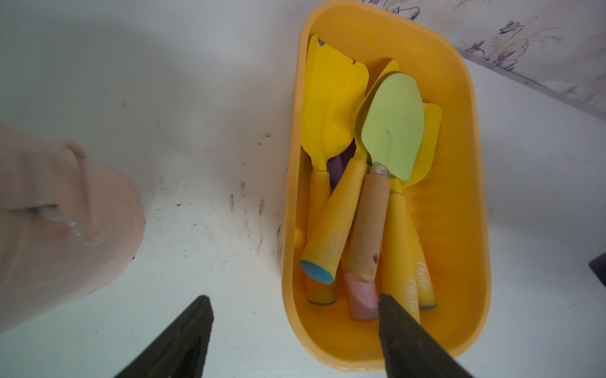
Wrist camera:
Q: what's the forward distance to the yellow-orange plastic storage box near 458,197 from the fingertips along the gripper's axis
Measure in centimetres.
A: 10.4 centimetres
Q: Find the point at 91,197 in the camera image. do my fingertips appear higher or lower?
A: Lower
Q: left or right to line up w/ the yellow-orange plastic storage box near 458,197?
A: Right
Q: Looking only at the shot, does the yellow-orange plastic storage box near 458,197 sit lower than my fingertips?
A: No
